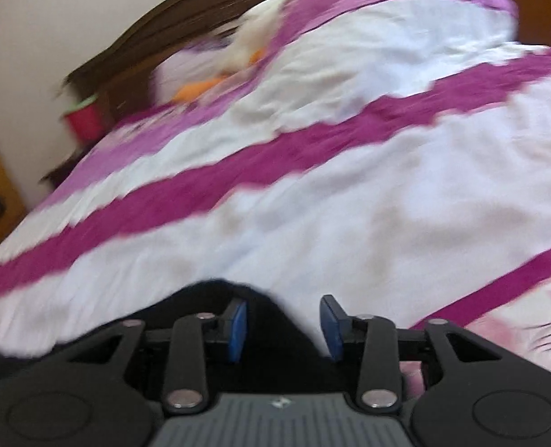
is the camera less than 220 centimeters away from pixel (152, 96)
Yep
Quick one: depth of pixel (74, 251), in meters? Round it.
About 0.42 meters
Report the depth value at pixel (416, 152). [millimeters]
About 253 millimeters
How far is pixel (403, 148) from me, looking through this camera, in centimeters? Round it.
About 26 centimeters
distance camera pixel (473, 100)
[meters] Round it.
About 0.33 meters
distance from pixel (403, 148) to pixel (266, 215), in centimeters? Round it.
About 13 centimeters
